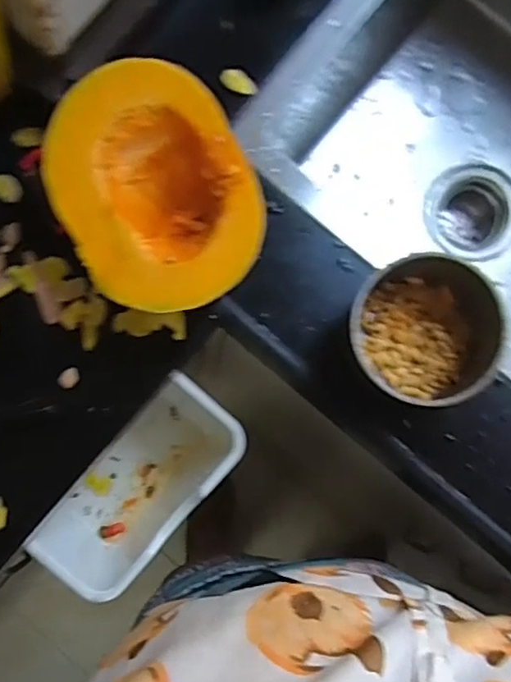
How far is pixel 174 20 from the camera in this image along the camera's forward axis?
513 mm

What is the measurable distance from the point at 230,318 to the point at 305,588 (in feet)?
0.805

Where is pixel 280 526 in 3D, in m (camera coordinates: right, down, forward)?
(0.049, 0.391, 1.223)

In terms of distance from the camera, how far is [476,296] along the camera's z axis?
46.7cm

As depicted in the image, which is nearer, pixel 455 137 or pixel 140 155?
pixel 140 155

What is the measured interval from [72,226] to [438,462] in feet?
1.101

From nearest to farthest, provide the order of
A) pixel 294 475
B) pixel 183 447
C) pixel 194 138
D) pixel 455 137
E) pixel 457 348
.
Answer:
1. pixel 194 138
2. pixel 457 348
3. pixel 183 447
4. pixel 455 137
5. pixel 294 475

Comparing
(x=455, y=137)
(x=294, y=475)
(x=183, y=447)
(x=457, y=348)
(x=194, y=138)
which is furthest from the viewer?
(x=294, y=475)

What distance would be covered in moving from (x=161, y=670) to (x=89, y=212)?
1.033 ft

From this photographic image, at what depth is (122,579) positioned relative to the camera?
49.5 cm

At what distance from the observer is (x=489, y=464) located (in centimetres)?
49.1

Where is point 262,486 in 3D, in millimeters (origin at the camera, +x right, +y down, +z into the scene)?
(11, 305, 1220)

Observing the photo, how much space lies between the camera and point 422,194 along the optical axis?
756mm

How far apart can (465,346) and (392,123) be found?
377 millimetres

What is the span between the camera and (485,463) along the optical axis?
0.492 m

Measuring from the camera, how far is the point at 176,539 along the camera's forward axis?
3.846 feet

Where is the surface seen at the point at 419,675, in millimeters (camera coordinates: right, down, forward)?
(71, 145, 250)

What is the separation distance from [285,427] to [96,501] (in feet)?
2.124

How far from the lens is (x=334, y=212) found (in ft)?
2.424

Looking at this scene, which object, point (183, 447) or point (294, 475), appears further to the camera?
point (294, 475)

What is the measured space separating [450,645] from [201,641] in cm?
11.5

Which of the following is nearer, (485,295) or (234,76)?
(485,295)

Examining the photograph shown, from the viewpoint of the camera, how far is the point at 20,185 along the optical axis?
495 mm
